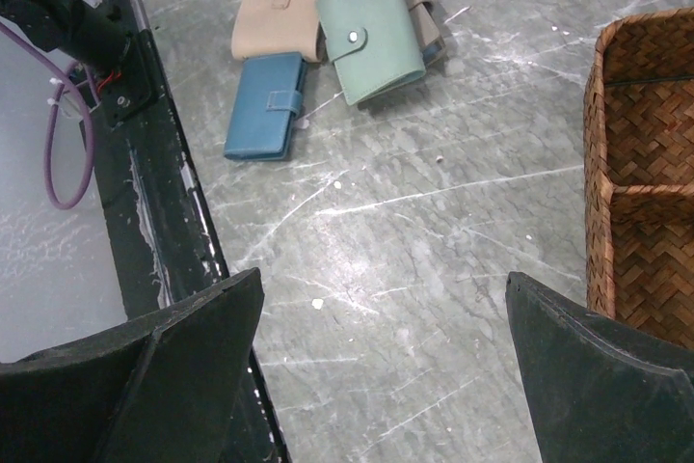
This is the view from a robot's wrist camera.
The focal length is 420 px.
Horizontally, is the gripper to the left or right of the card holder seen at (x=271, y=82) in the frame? right
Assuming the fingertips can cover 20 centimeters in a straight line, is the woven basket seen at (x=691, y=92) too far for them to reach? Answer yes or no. Yes
